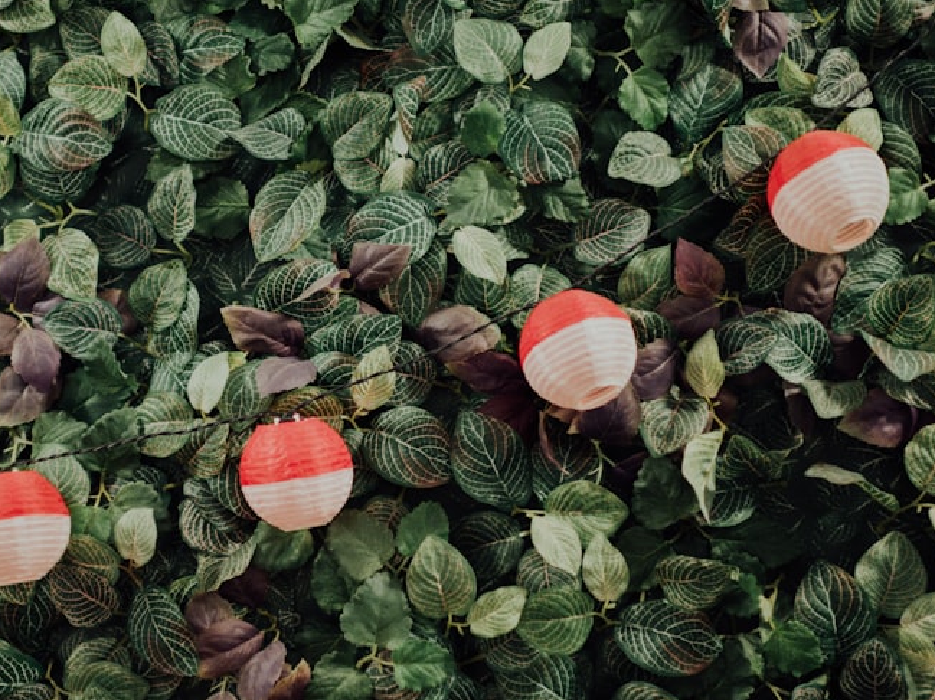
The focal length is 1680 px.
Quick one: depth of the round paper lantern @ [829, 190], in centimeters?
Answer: ~104.5 centimeters.
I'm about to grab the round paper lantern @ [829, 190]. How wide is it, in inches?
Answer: ~3.0 inches.
